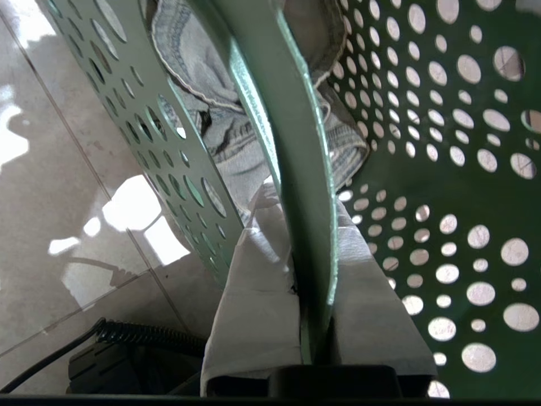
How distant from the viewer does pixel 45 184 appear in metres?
0.39

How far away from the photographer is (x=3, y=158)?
364 mm

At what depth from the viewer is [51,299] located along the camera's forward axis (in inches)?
15.68

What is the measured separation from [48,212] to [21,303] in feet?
0.33

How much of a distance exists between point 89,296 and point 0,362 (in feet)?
0.34

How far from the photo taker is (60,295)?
40.3 centimetres

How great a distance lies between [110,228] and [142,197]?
0.05 m

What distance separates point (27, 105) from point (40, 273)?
0.18 m

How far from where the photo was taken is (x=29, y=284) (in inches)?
15.18

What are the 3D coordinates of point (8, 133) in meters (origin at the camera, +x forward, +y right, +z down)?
(0.365, -0.262, -0.070)

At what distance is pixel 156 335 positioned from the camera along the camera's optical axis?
0.40m

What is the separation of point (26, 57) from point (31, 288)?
237mm

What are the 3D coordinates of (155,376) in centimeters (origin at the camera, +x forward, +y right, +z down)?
(37.1, -11.7, 17.7)

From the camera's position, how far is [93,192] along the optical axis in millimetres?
411

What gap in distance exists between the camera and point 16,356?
1.261ft

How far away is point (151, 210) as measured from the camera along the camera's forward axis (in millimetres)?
446

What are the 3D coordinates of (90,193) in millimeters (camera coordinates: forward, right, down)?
(409, -201, -11)

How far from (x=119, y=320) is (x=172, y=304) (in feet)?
0.21
